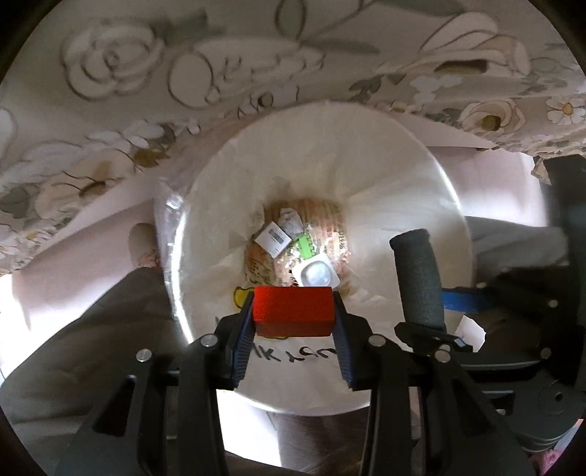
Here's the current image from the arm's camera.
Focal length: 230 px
Query: Say the depth of the lined bin at 402,153. [inches] Digits only.
Result: 6.6
Query: I'd like the distance from the camera to the red block at 294,310. [inches] Digits only.
Result: 4.0
Query: Out of the point at 339,194 and the point at 144,281, which one is the farther away?
Result: point at 339,194
Query: For the point at 375,160 and the point at 305,304, how much farther from the camera is the first in inches? Digits only.
Result: 3.7
Query: In this photo, does the point at 408,315 lie less than 2 inches from the point the shot was taken from? (yes/no)
Result: no
